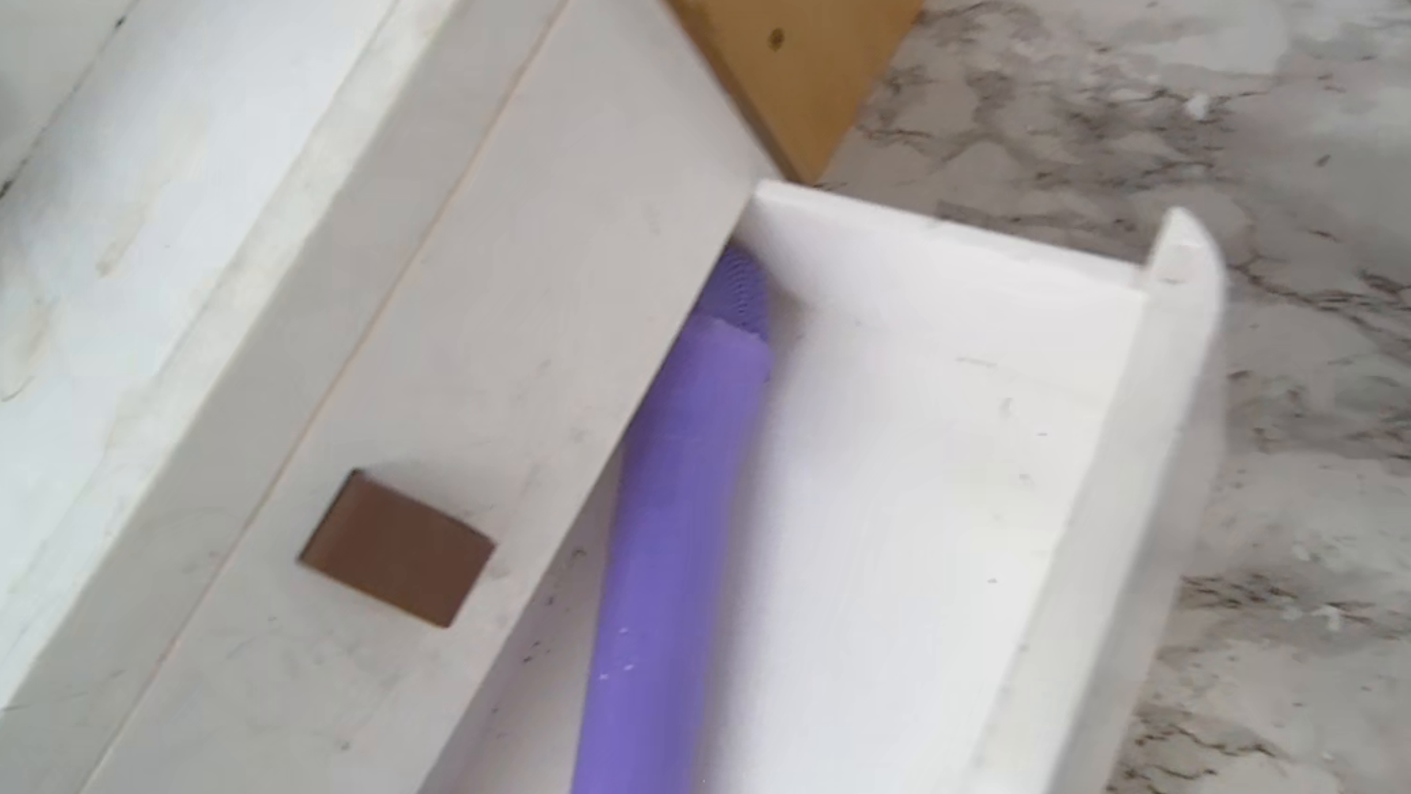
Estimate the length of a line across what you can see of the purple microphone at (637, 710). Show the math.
Real span: about 3.3 cm
Opposite edges: (585, 702), (700, 721)
Span in the image = sqrt((700 - 585)^2 + (721 - 702)^2) = 117 px
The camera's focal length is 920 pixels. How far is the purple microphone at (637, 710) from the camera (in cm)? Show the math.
Distance = focal length * real span / span in the image = 920 * 3.3 / 117 = 25.9 cm
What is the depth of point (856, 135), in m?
0.449
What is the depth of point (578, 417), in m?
0.226
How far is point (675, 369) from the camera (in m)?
0.266
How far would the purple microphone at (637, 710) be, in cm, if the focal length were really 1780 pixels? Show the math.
Distance = focal length * real span / span in the image = 1780 * 3.3 / 117 = 50.2 cm
